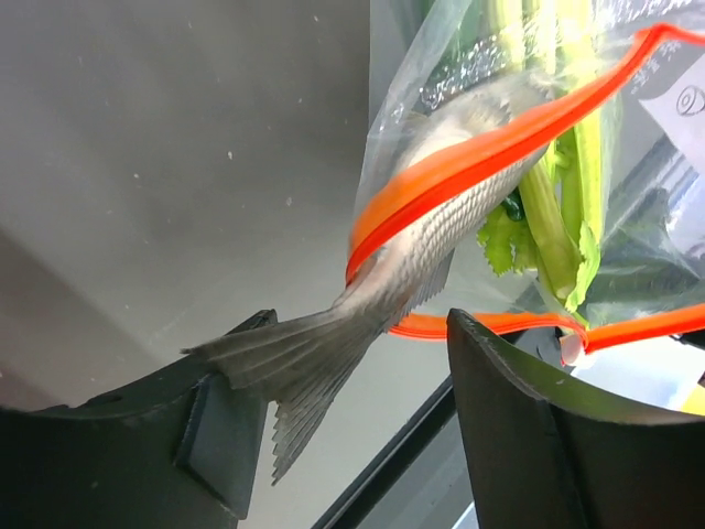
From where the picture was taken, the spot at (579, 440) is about 58 millimetres away.
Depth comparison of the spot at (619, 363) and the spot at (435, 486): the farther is the spot at (619, 363).
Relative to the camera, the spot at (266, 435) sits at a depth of 238 millimetres.
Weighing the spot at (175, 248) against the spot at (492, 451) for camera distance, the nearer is the spot at (492, 451).
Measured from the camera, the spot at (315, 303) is 231 millimetres away.
